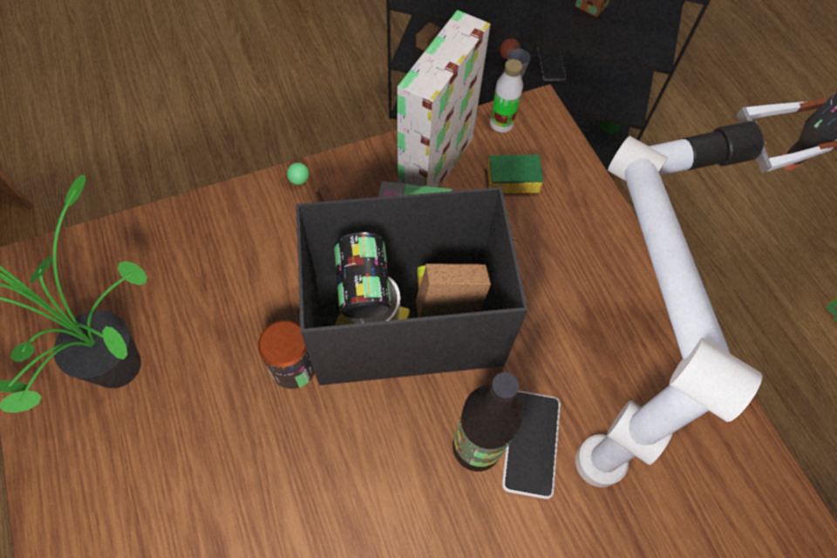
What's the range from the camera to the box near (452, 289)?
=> 37.2 inches
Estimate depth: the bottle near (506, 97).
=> 47.0 inches
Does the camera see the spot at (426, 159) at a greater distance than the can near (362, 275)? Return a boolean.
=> true
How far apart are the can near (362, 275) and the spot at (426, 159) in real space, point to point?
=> 10.6 inches
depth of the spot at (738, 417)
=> 40.3 inches
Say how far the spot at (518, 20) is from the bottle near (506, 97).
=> 33.3 inches
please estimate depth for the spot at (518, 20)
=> 75.2 inches
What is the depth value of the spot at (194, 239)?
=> 45.2 inches
